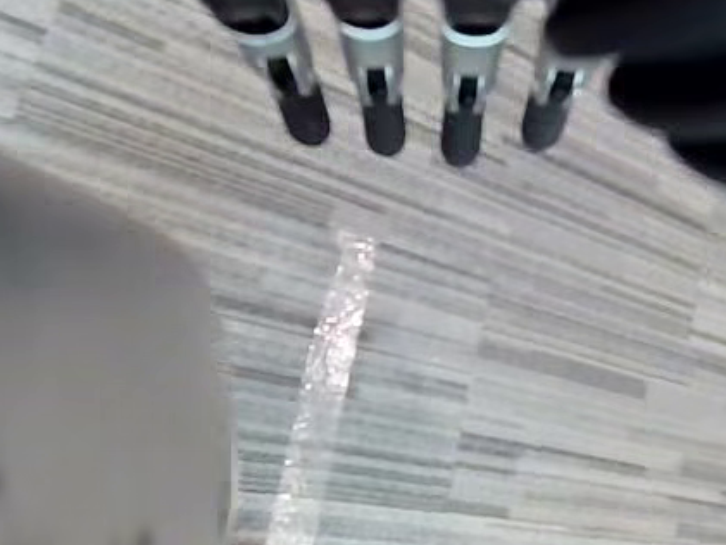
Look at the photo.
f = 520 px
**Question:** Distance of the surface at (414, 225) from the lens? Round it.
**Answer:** Approximately 68 cm

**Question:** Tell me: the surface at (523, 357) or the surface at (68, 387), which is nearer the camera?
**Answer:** The surface at (68, 387)

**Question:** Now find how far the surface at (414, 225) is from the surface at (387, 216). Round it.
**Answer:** Approximately 4 cm

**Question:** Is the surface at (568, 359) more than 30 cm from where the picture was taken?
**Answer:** Yes

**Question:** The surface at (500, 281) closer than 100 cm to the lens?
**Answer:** Yes

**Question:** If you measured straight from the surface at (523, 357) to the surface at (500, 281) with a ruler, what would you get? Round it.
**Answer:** Approximately 11 cm

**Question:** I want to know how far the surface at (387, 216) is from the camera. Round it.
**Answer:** Approximately 67 cm

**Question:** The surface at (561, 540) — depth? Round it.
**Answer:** Approximately 69 cm

